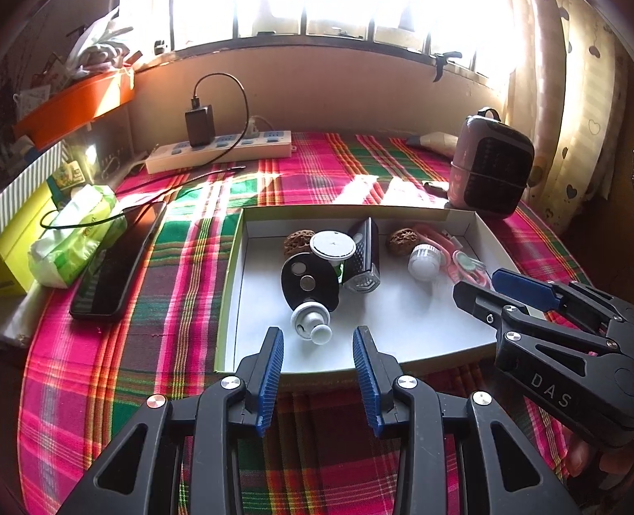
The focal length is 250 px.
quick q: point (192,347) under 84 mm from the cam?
No

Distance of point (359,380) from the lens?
95 mm

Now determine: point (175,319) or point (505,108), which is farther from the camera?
Point (505,108)

